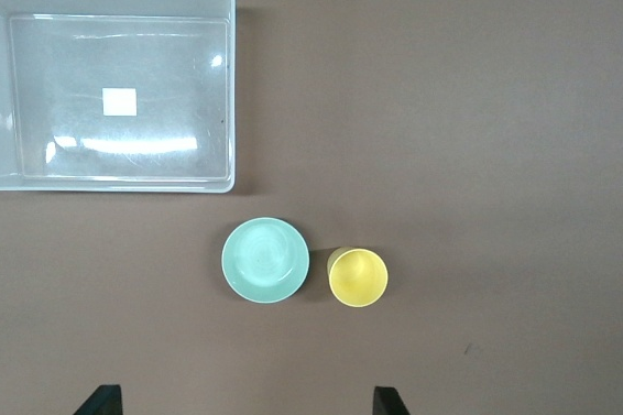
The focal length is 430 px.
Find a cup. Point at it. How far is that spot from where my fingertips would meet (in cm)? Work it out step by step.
Where the fingertips would meet: at (247, 412), depth: about 16.4 cm
Cup: at (357, 273), depth: about 60.5 cm
Ahead = object depth - fingertip depth = 60.5 - 16.4 = 44.1 cm
Right of the fingertips: about 12.8 cm
Down from the fingertips: about -3.1 cm
Total distance = sqrt(ahead^2 + right^2 + down^2) = sqrt(44.1^2 + 12.8^2 + (-3.1)^2) = 46.0 cm
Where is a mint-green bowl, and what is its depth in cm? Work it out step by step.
Position in the image: (264, 252)
Edge pixels: (234, 229), (295, 290)
Size in pixels = sqrt((295 - 234)^2 + (290 - 229)^2) = 86 px
True size: about 12.2 cm
Depth = focal length * true size / size in pixels = 430 * 12.2 / 86 = 61.0 cm
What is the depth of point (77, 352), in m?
0.641
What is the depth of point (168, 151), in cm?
59.5
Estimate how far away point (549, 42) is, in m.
0.588
